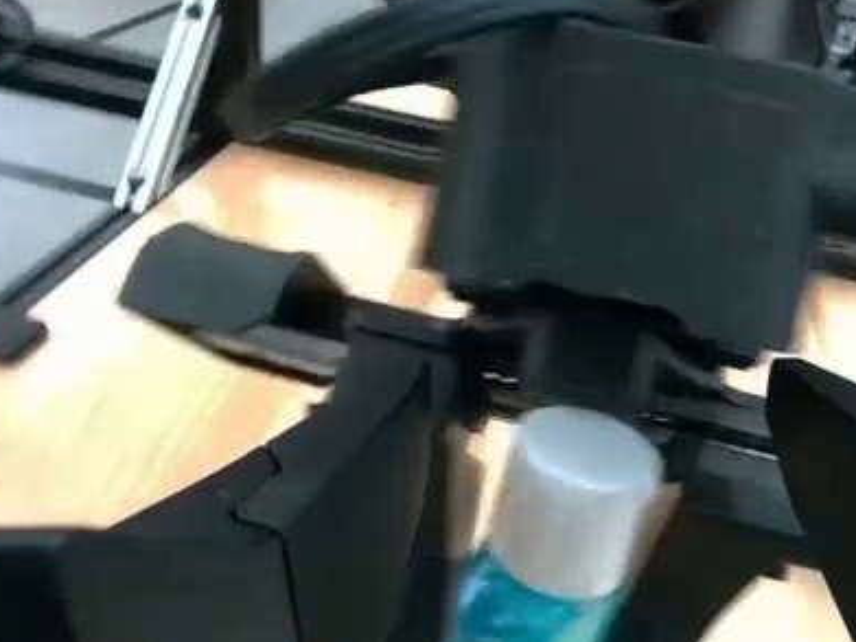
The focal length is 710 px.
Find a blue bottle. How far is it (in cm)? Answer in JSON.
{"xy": [550, 568], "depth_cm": 10.1}
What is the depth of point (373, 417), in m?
0.082
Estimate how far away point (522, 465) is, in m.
0.101
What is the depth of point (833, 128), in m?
0.080
